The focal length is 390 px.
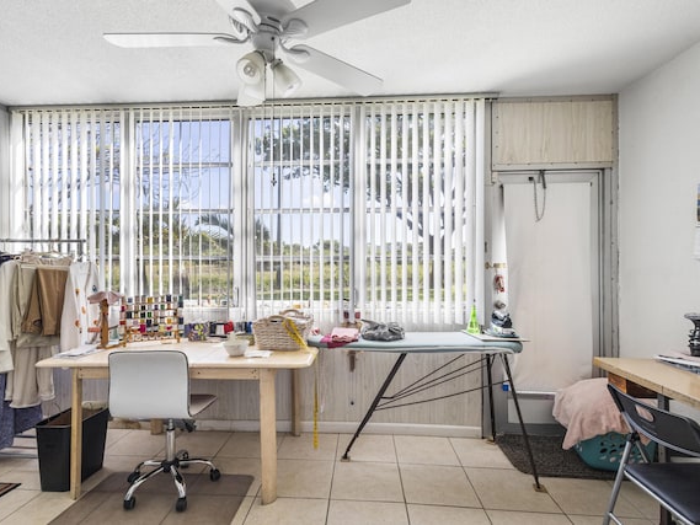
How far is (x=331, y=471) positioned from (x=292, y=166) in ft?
7.81

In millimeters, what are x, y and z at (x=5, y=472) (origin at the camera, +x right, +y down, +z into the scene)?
(-2369, 1446, 2605)

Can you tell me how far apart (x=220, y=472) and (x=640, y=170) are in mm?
3773

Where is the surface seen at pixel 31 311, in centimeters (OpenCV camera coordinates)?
(-221, 34, 263)

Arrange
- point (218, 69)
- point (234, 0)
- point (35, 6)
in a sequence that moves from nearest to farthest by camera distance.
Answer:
1. point (234, 0)
2. point (35, 6)
3. point (218, 69)

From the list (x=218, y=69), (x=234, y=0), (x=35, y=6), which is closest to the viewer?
(x=234, y=0)

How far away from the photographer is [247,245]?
3340mm

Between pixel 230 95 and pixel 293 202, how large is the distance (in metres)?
1.03

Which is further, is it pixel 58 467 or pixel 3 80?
pixel 3 80

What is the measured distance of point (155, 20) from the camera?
2202 mm

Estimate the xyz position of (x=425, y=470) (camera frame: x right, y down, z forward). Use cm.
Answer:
(51, 144, 273)

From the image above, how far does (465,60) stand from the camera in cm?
274

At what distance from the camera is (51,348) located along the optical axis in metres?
2.80

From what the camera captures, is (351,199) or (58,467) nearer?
(58,467)

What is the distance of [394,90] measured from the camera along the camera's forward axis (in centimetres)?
320

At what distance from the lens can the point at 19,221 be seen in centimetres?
340

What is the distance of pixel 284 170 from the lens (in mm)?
3343

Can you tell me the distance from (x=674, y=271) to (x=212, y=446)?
11.7 feet

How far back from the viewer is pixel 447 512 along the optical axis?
2276 mm

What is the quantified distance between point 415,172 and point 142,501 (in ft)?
9.85

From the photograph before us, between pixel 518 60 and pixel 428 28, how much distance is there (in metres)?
0.80

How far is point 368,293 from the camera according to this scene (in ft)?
11.0

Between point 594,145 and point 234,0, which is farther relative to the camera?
point 594,145
